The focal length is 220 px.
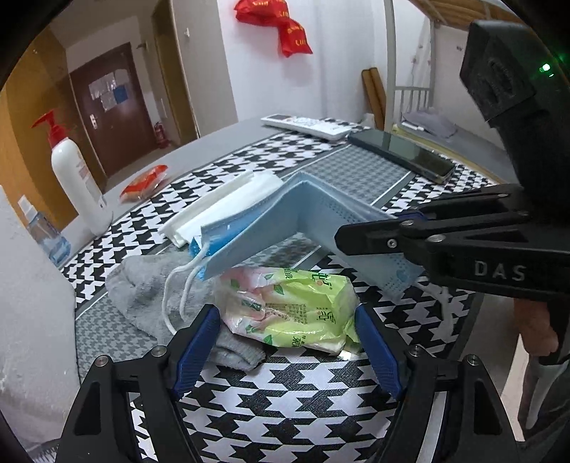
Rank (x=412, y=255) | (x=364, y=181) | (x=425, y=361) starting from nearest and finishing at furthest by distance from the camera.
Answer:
(x=425, y=361)
(x=412, y=255)
(x=364, y=181)

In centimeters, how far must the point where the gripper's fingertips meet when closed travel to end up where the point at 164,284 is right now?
9.3

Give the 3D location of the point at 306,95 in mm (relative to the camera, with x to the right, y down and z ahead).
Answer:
(140, -1105, 1303)

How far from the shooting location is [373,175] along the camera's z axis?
23.5 centimetres

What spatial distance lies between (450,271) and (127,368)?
13.0 centimetres

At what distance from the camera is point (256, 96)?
43.28 inches

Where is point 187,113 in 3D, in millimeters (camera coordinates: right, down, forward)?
(-1163, -1587, 2029)

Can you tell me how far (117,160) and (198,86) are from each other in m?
2.411

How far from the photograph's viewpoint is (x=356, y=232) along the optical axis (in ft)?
0.396

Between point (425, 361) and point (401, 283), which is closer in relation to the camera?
point (425, 361)

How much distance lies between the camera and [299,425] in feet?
0.293

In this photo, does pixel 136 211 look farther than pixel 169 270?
Yes

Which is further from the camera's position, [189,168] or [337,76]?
[337,76]

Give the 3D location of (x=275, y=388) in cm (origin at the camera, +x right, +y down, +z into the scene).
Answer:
(-0.7, 7.9, 10.5)

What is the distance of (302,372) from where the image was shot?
0.110 meters

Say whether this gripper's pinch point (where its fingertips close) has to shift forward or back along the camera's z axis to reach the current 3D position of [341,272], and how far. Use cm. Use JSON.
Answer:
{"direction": "forward", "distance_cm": 2.3}

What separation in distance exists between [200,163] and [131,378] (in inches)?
12.74

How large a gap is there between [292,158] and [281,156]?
0.018m

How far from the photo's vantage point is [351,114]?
1700mm

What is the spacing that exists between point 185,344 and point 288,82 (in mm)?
1576

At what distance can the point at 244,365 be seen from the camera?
106mm

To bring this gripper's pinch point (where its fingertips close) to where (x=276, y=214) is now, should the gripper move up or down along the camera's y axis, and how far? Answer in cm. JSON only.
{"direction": "up", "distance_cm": 5.4}

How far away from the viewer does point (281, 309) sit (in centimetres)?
11.1

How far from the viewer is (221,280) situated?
119mm

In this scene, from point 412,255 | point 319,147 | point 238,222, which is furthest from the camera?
point 319,147

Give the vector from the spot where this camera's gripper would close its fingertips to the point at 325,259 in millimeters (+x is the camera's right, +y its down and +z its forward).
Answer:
(29, -26, 32)

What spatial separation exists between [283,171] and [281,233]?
14.3 centimetres
